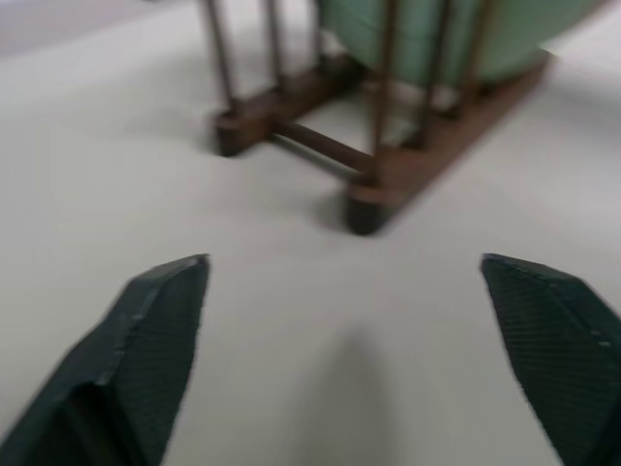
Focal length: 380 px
Operator: From this vantage point, how far off is pixel (479, 152) in cm? Format: JSON
Robot: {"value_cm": 21.9}
Operator: depth of pixel (500, 87)
Give it in cm. Format: JSON
Robot: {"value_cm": 23.2}
Operator: What distance separates pixel (196, 144) from the camera in cm? Format: JSON
Robot: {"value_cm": 23.0}
Operator: Which is farther out, pixel (535, 331) or pixel (451, 172)? Format: JSON
Robot: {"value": "pixel (451, 172)"}
Operator: Please verify whether the lens is less than 20 centimeters from pixel (544, 272). Format: JSON
Robot: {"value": true}
Operator: How far away from the viewer does pixel (222, 141) sit in cm? Format: JSON
Robot: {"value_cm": 21.7}
